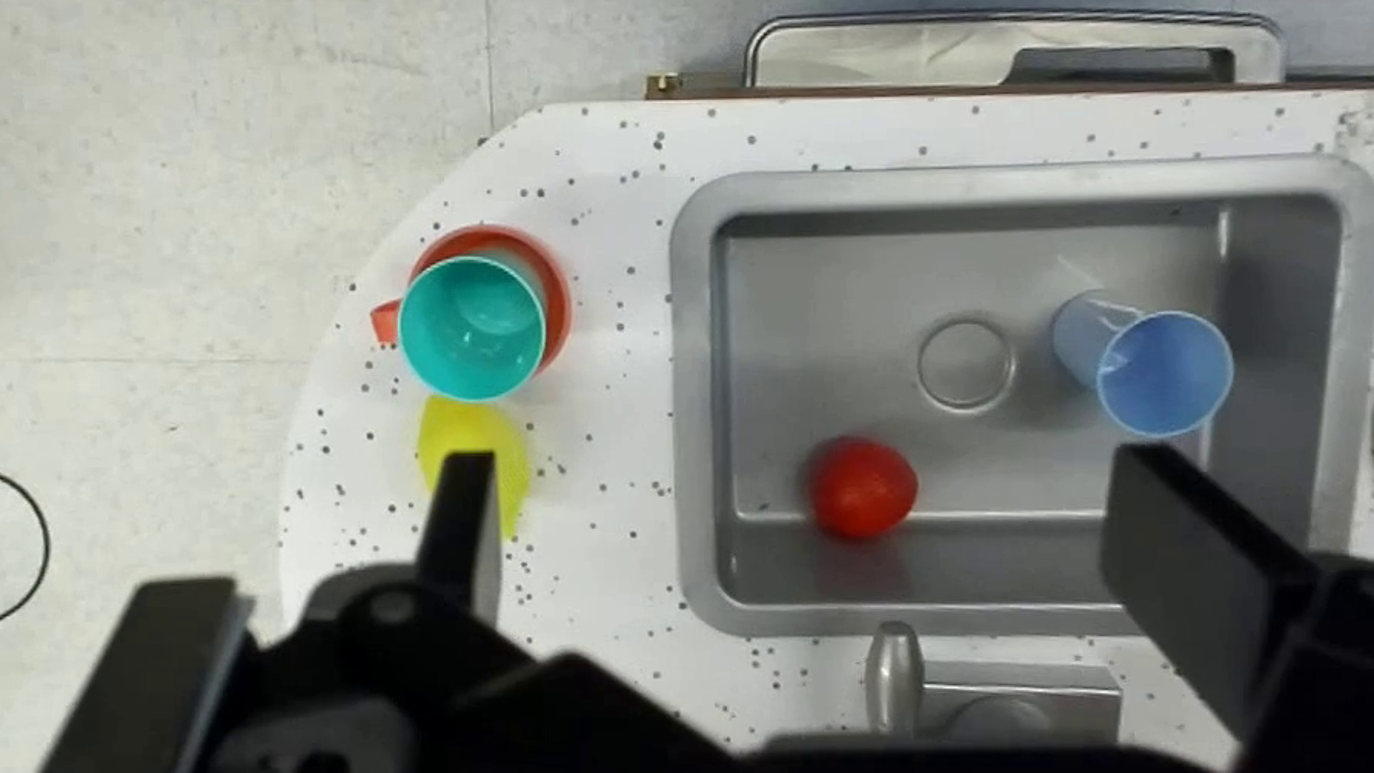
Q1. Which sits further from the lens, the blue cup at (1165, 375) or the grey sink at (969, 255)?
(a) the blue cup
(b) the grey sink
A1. b

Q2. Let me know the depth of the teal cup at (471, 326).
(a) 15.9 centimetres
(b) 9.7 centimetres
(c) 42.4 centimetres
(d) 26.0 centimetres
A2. c

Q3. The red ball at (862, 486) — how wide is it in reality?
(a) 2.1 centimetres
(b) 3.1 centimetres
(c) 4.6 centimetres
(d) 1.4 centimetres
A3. c

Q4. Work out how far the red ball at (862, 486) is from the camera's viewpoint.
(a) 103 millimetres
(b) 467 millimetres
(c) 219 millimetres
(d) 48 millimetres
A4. b

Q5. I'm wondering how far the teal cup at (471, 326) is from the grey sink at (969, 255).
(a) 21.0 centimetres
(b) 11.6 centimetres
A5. a

